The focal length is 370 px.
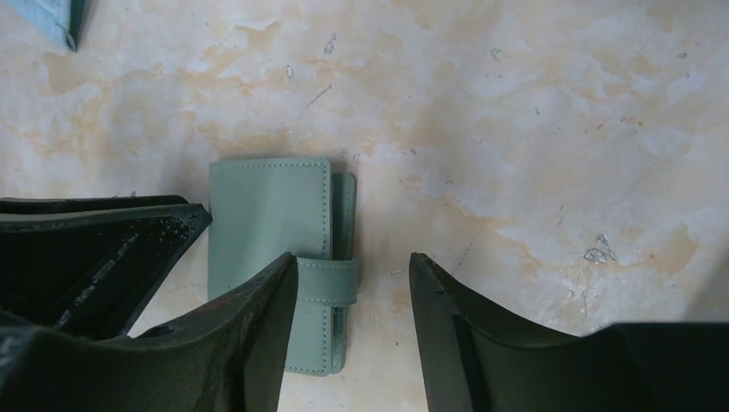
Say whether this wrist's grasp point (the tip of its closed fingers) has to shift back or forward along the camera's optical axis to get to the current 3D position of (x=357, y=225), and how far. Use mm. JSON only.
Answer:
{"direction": "forward", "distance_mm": 37}

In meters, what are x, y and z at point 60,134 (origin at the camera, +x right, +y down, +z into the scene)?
(-0.203, -0.049, 0.245)

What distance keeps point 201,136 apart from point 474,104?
14.9 centimetres

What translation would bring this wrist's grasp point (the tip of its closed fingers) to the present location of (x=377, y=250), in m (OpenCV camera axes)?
(0.010, 0.000, 0.035)

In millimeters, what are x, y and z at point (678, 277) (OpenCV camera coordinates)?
(125, 28, 147)

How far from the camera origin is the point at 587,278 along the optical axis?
0.157 metres

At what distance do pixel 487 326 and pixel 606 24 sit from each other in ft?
0.466

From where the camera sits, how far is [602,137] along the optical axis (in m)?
0.152

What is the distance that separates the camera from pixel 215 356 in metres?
0.066

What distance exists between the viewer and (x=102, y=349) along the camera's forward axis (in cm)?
4.1

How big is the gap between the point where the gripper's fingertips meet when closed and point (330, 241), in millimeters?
29

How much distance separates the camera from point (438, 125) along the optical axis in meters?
0.171

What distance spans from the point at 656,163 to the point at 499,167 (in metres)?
0.059

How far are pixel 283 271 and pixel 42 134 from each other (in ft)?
0.790

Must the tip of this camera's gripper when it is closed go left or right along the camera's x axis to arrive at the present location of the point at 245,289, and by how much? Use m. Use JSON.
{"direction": "left", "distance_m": 0.029}

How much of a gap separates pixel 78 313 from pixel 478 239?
0.574 feet

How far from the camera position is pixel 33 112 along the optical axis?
0.251 metres

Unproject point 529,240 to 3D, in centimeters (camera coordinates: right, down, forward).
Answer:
(7.2, 1.4, 16.3)

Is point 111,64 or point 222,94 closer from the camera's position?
point 222,94

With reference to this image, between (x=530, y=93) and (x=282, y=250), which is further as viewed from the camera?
(x=282, y=250)

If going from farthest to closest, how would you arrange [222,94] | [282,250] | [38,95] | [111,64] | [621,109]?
[38,95], [111,64], [222,94], [282,250], [621,109]

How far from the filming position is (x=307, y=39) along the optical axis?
188mm

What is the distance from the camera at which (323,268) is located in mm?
169

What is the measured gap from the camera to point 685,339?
0.109ft

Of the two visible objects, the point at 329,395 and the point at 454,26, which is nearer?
the point at 454,26

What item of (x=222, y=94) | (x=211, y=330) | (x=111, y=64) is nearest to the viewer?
(x=211, y=330)

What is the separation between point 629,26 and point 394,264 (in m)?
0.140
